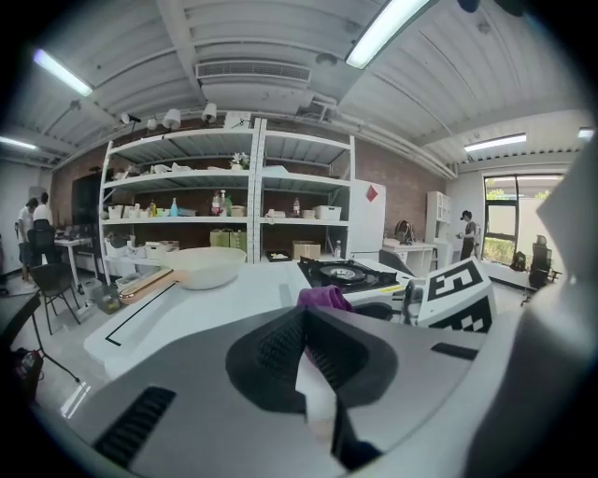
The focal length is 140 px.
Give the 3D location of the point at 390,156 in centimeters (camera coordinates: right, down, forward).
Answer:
(176.0, -163.8, 230.5)

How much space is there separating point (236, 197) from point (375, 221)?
1788 mm

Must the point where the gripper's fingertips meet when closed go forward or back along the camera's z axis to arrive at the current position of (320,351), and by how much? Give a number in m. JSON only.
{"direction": "back", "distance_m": 0.023}

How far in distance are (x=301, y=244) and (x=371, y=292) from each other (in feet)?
4.25

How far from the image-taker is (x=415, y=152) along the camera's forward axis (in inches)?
82.37

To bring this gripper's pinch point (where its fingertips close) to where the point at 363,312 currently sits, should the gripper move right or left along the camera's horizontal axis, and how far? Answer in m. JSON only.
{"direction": "right", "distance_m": 0.080}

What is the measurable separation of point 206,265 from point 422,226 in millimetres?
3987

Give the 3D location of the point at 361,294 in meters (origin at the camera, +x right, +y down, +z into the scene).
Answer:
(0.119, 0.111, 0.258)

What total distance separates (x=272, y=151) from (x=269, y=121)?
0.67 m

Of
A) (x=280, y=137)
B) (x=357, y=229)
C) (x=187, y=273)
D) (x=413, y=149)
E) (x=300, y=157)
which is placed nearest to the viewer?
(x=187, y=273)

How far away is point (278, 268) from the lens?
63.6 centimetres

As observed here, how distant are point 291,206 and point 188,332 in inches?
72.39

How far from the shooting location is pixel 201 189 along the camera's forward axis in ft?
5.26

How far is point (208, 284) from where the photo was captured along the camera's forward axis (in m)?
0.36

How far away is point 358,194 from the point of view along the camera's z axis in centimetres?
150.3

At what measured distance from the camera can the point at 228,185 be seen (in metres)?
1.58

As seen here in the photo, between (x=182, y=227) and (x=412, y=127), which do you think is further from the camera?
(x=412, y=127)

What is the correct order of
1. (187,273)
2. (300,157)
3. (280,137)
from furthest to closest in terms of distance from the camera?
(300,157)
(280,137)
(187,273)

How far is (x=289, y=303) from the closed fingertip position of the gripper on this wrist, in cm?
27.8

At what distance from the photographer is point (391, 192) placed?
7.834 feet

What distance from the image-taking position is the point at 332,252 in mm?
1829

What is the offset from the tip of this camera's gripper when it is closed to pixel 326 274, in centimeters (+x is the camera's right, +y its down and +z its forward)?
(5.5, 3.5, 23.2)

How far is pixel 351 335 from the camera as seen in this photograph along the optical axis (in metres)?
0.06

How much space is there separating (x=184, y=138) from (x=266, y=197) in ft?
3.88

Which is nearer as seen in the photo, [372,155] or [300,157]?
[300,157]

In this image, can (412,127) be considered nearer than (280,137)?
No

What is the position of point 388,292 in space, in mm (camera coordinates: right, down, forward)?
(182, 114, 259)
